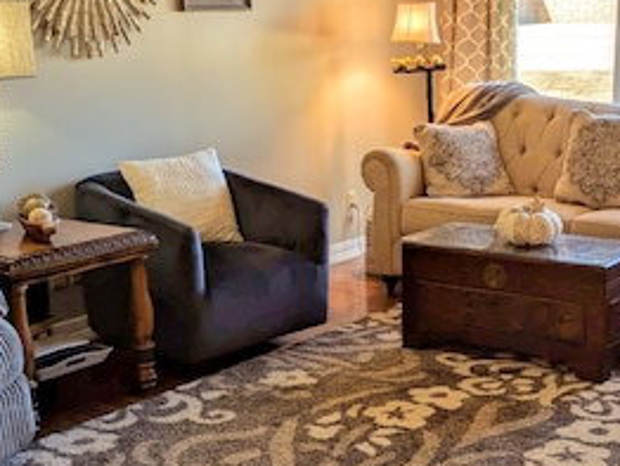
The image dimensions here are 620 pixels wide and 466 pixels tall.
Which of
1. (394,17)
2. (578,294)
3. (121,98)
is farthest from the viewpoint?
(394,17)

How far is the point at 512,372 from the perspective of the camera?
3.84 metres

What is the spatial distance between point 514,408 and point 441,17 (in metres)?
3.40

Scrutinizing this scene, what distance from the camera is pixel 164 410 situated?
11.7 feet

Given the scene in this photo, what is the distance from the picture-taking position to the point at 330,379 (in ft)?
12.6

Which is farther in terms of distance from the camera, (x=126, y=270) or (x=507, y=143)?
(x=507, y=143)

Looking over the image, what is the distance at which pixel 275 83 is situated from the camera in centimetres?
535

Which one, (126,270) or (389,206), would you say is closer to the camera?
(126,270)

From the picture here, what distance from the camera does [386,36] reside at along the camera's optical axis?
6.08m

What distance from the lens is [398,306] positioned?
4.89m

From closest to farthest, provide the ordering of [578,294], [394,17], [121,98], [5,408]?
[5,408], [578,294], [121,98], [394,17]

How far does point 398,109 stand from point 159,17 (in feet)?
6.44

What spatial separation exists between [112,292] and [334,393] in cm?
97

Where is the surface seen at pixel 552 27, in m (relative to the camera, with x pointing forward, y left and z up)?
(6.04, -1.40, 1.19)

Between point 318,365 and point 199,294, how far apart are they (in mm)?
535

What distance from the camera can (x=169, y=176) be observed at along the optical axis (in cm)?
438

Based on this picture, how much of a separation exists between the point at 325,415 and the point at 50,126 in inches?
67.6

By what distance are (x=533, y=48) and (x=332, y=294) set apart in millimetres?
2094

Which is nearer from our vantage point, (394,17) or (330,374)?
(330,374)

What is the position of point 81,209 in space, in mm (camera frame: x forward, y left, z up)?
(4249, 909, 91)

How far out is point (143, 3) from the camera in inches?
181

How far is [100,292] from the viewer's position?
13.4 ft

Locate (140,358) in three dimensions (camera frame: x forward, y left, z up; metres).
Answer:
(3.81, 0.61, -0.46)
